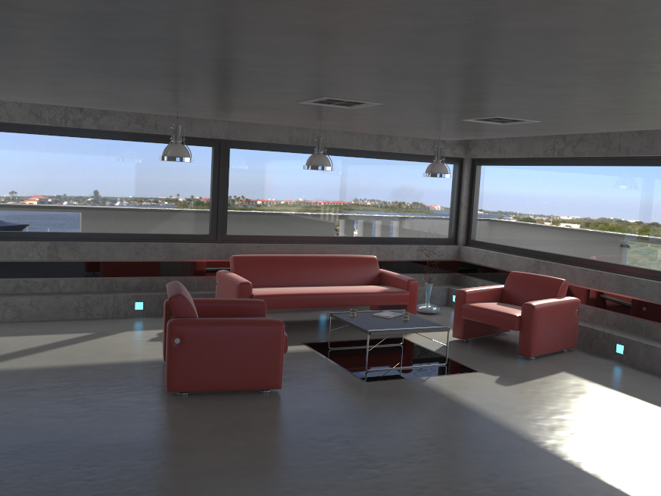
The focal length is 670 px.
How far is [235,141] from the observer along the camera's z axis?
9696 millimetres

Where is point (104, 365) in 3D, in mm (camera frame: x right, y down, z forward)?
(-2262, 1173, 6687)

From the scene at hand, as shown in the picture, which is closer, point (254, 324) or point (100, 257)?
point (254, 324)

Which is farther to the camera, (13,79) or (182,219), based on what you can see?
(182,219)

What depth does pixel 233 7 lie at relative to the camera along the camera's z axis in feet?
9.12

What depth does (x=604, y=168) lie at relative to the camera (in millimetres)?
8957

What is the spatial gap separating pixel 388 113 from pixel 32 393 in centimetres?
416

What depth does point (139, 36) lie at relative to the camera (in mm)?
3479

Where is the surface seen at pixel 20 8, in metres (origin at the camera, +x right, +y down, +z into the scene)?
(-1.38, -1.07, 2.99)

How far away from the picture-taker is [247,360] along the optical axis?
598cm

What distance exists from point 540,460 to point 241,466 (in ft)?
7.18

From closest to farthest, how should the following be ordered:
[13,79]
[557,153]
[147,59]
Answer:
[147,59] → [13,79] → [557,153]

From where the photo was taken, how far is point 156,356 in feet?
23.4

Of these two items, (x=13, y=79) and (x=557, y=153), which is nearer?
(x=13, y=79)

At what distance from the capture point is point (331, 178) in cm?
1050

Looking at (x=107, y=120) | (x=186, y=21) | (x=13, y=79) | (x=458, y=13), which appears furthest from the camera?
(x=107, y=120)

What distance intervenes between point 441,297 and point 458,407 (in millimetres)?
5159

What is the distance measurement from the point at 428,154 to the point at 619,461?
6824mm

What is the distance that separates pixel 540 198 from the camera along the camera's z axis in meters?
10.0

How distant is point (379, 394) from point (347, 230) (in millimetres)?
4778

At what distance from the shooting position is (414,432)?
533 centimetres

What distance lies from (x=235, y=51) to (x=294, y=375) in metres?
3.79

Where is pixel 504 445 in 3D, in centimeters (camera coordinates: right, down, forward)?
(134, 152, 517)
